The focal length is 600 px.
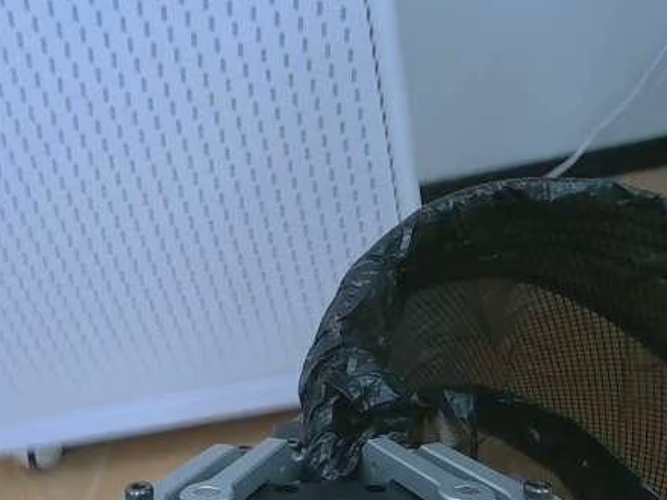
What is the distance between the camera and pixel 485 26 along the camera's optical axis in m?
0.991

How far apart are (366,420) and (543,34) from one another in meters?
0.978

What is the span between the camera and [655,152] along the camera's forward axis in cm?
108.8

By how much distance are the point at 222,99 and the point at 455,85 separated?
0.631 meters

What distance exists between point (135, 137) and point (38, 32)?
0.348 feet

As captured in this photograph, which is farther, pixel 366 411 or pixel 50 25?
pixel 50 25

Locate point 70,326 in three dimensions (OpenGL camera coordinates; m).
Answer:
(-0.270, -0.078, -0.589)

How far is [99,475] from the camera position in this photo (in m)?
0.674

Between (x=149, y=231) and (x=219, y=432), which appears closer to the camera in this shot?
(x=149, y=231)

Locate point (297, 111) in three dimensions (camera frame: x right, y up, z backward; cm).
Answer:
(-3.0, 11.4, -50.4)

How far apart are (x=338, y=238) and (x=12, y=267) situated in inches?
12.41

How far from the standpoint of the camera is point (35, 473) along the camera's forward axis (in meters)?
0.694

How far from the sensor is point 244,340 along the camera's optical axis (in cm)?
60.6

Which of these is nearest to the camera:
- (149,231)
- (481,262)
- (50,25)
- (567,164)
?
(481,262)

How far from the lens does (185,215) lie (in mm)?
540

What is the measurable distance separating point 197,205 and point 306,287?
0.431ft

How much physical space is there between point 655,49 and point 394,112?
709mm

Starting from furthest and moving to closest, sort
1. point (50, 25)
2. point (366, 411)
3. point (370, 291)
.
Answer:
point (50, 25)
point (370, 291)
point (366, 411)

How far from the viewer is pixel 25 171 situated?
51.2cm

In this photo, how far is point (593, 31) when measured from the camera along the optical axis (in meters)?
1.001

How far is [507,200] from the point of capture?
0.237m

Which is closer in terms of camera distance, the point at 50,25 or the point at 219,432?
the point at 50,25

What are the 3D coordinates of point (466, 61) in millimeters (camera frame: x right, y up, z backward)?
(214, 306, -1016)
